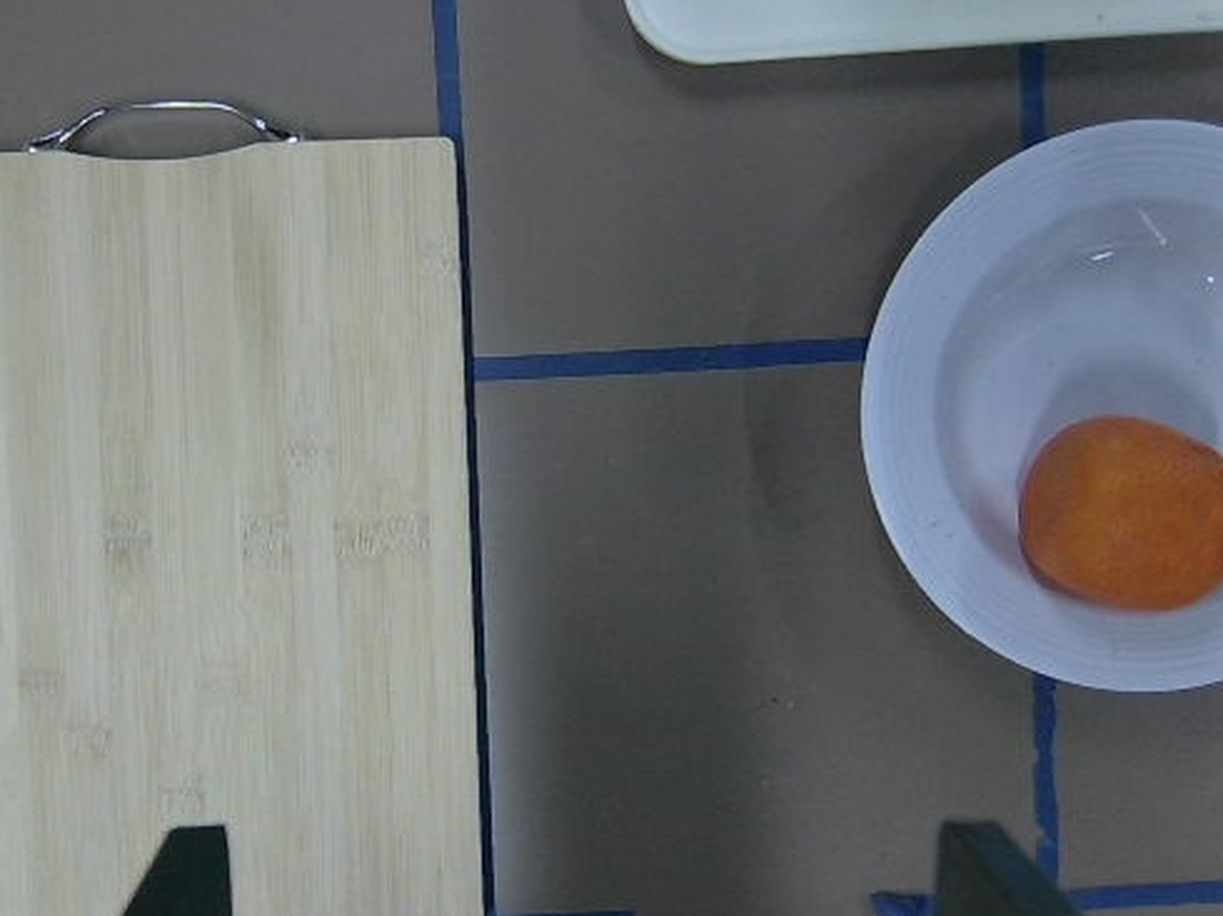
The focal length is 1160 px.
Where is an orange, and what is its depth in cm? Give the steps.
Pixel: (1134, 510)
Opposite edges: (1105, 602), (1164, 424)
Size in the image = √((1164 - 1105)² + (602 - 424)²) = 188 px
Real size ≈ 7.0 cm
Depth = focal length × real size / size in the image = 1160 × 7.0 / 188 = 43.2 cm
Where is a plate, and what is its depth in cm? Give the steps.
Pixel: (1094, 278)
Opposite edges: (1068, 136), (1068, 680)
Size in the image = 680 - 136 = 544 px
Real size ≈ 21.2 cm
Depth = focal length × real size / size in the image = 1160 × 21.2 / 544 = 45.2 cm
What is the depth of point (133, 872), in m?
0.485
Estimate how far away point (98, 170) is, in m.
0.476
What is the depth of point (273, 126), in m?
0.480
